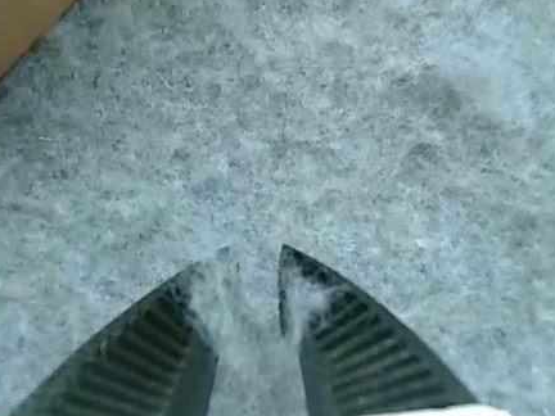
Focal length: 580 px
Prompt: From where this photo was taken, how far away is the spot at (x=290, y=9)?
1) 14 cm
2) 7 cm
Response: 1

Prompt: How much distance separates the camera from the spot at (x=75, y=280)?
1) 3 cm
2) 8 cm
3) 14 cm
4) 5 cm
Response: 3

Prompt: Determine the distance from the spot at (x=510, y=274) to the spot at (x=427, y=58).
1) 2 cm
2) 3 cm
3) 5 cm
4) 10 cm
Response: 3

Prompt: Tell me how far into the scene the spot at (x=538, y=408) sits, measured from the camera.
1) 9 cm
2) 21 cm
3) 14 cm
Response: 3

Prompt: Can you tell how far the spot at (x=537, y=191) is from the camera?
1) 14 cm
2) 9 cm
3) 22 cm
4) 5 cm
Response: 1

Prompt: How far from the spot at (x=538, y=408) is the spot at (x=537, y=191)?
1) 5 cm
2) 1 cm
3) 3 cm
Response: 1

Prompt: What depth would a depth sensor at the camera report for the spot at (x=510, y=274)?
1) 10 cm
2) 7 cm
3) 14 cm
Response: 3

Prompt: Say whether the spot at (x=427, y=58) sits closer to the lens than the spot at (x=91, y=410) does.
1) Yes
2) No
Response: 2

